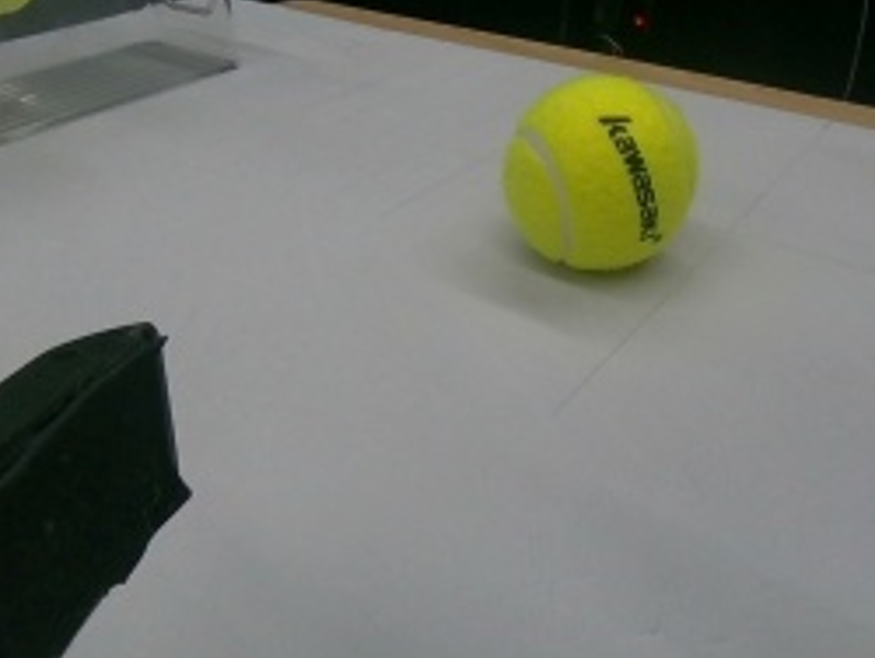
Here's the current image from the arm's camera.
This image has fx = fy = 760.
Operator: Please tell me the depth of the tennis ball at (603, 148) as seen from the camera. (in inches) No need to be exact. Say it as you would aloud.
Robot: Nine inches.
